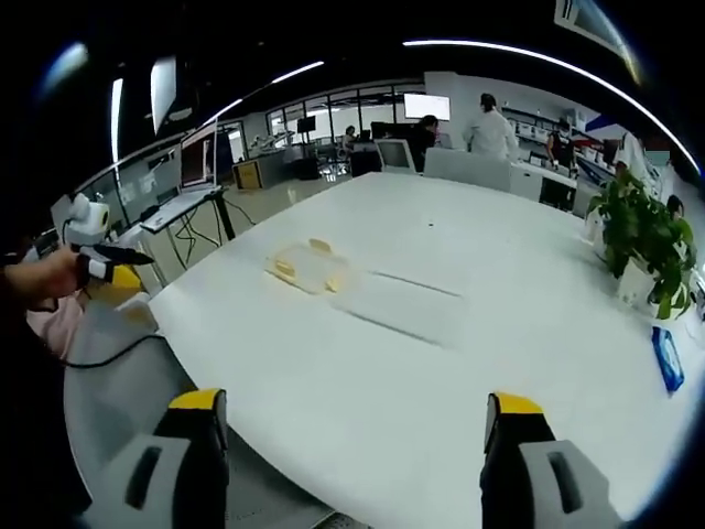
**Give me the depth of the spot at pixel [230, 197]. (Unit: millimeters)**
4579 millimeters

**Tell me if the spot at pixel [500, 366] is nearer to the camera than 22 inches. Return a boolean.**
true

